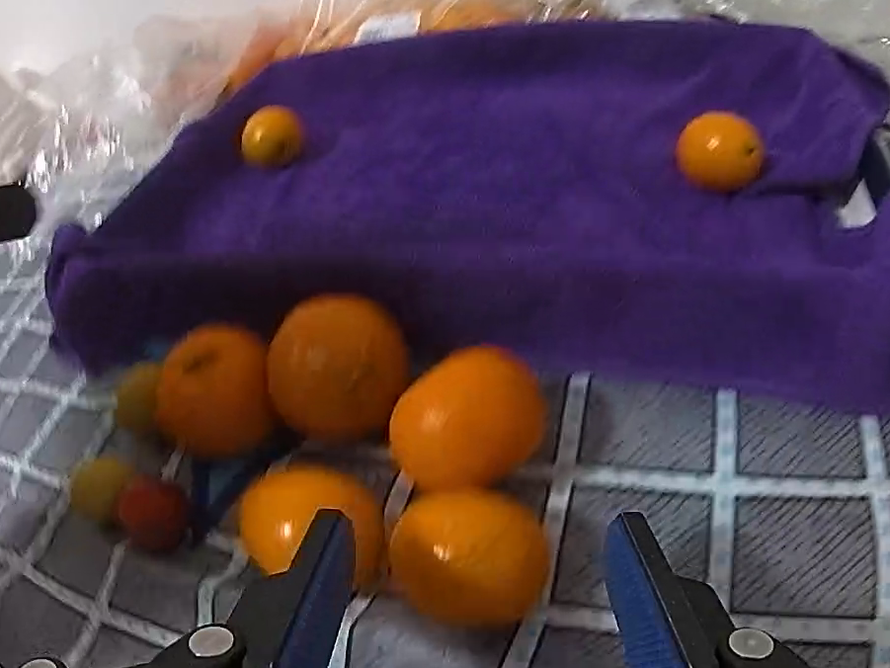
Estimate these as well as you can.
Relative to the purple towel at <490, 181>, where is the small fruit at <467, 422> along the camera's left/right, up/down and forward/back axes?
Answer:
Left: 0.8 cm, down: 9.2 cm and back: 11.1 cm.
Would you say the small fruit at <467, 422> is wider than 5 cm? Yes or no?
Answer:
No.
